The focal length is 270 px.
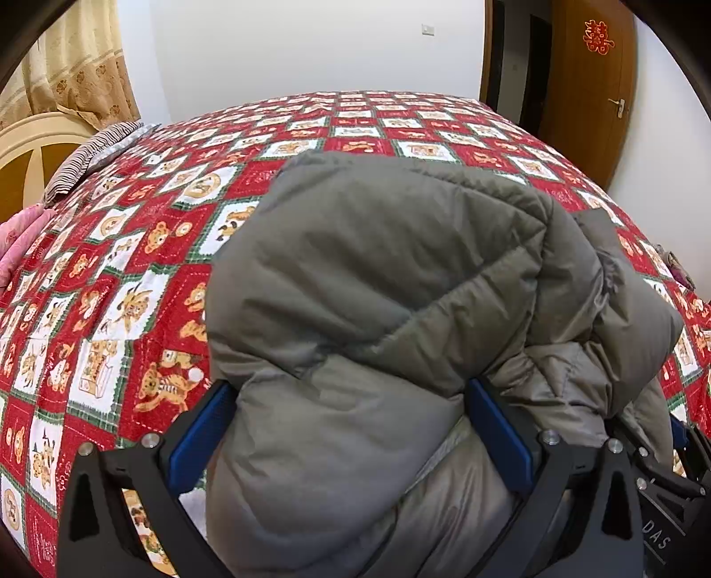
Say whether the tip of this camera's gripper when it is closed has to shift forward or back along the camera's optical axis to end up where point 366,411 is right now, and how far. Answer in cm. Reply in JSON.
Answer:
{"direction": "back", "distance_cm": 5.1}

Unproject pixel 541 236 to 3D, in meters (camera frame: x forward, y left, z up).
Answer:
(0.082, -0.073, 0.026)

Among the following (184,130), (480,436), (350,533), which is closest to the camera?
(350,533)

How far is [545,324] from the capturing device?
0.089m

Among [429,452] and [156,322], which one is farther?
[156,322]

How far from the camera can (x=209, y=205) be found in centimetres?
25.9

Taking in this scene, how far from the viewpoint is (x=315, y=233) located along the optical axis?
86 mm

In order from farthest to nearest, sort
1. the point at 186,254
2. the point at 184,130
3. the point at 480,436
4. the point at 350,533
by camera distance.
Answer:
the point at 184,130
the point at 186,254
the point at 480,436
the point at 350,533

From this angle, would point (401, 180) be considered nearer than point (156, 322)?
Yes

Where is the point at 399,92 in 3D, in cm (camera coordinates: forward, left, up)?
(82.4, -20.6, 83.8)

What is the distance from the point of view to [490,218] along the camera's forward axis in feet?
0.270

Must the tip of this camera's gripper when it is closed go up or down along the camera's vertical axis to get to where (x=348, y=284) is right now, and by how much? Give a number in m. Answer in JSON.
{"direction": "up", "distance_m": 0.041}

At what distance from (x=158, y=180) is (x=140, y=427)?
451 millimetres

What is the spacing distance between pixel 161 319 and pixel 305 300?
14.9 centimetres

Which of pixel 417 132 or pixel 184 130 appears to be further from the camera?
pixel 184 130

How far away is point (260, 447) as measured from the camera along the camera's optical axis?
0.239 ft

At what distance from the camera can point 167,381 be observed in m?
0.137

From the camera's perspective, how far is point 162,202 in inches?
12.07

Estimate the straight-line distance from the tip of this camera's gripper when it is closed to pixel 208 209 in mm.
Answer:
236

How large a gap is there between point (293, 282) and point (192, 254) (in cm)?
17.7

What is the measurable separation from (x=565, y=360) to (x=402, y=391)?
2.72 inches

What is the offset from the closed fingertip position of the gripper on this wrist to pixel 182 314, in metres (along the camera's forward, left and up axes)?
(0.041, 0.118, 0.028)

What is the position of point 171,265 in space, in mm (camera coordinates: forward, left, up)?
(206, 156, 35)

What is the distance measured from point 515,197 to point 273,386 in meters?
0.109

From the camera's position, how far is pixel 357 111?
1.777 feet

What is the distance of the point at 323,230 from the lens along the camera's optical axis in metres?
0.085

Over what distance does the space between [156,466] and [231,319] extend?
0.181 feet
